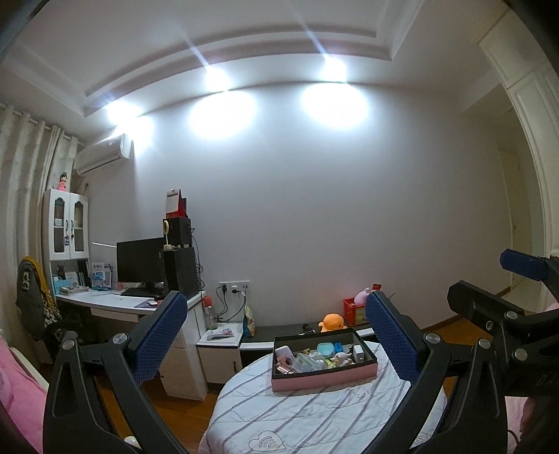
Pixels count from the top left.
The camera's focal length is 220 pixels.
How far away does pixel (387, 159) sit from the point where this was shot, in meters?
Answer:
around 1.651 m
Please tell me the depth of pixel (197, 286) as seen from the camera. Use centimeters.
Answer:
around 152.0 cm
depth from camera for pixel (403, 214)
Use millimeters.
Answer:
around 1623 mm
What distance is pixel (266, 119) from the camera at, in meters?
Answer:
around 1.692 m
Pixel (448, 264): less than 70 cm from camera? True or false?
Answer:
false
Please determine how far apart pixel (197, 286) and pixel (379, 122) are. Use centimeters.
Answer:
around 213.6 cm
